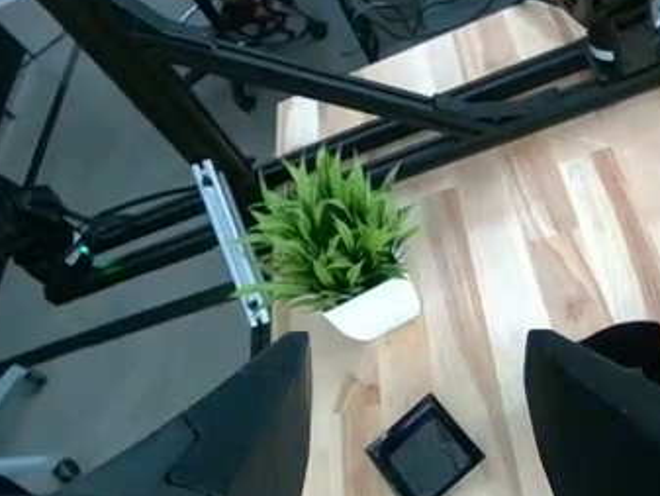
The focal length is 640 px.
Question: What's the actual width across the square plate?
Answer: About 6.0 cm across.

